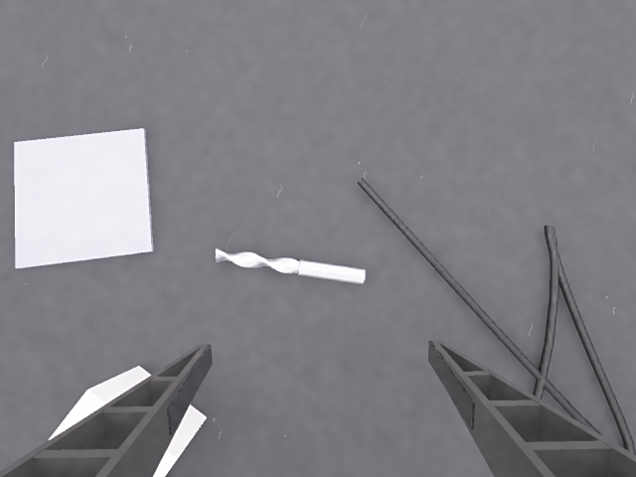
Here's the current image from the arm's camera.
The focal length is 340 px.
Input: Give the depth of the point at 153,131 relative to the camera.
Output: Roughly 9.4 in.
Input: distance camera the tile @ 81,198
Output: 8.9 in from the camera.
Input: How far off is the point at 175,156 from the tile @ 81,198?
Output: About 2.6 in, straight-line.
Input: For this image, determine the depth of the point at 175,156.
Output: Roughly 9.3 in.
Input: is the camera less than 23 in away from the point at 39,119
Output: yes
